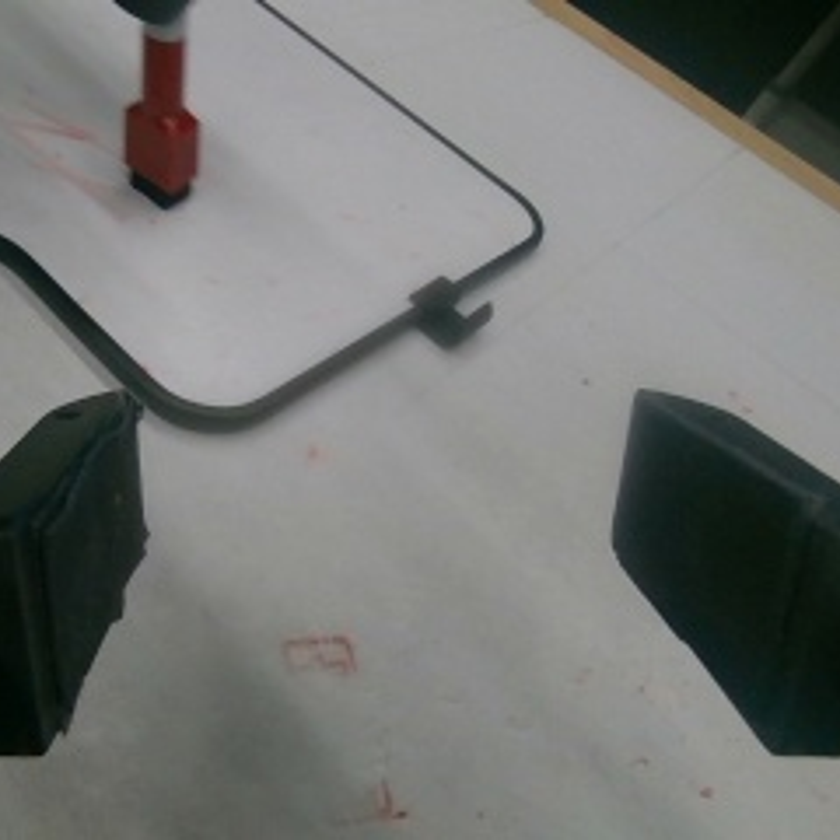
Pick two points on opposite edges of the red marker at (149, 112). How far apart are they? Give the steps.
Physical size ≈ 1.5 cm
Opposite edges: (127, 112), (190, 112)
Size in the image = 190 - 127 = 63 px
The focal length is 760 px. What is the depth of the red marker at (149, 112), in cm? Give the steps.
Distance = focal length · physical size / size in the image = 760 · 1.5 / 63 = 18.1 cm
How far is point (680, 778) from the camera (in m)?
0.148
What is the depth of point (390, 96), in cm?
28.5
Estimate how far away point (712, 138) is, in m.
0.355
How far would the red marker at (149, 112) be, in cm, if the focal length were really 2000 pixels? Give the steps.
Distance = focal length · physical size / size in the image = 2000 · 1.5 / 63 = 47.6 cm
